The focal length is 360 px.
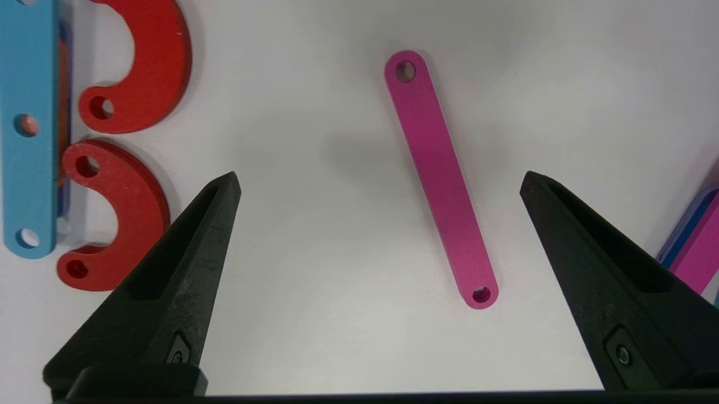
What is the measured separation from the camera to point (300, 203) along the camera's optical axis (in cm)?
17.0

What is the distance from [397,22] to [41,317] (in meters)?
0.22

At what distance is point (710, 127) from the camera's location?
167 mm

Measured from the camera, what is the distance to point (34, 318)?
0.18 metres

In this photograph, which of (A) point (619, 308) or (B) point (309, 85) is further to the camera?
(B) point (309, 85)

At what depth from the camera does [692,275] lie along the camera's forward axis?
172 mm

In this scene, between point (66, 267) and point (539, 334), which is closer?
point (66, 267)

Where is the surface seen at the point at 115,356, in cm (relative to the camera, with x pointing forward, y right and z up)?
(6.3, -4.2, -2.8)

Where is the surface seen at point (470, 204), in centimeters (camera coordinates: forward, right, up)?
(16.6, 5.3, -0.2)

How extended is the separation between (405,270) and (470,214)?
0.04 meters

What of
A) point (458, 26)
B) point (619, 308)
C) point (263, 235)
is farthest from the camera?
point (263, 235)

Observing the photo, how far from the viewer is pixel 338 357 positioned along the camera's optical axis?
192 mm

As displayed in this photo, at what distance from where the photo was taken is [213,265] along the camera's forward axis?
0.10 m

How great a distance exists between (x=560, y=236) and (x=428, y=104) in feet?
0.26

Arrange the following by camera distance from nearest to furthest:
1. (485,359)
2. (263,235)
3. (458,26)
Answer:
1. (458,26)
2. (263,235)
3. (485,359)

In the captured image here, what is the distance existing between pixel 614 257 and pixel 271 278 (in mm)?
142

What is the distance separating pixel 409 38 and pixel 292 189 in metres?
0.08

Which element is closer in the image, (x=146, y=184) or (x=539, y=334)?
(x=146, y=184)

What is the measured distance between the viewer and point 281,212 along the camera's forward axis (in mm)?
171

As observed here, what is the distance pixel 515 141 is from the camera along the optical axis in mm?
166

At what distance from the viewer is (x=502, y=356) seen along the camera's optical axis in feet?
0.64

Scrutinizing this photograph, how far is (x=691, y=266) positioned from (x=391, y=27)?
0.589 ft

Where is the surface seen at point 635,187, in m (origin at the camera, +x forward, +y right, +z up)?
(0.173, 0.135, 0.006)
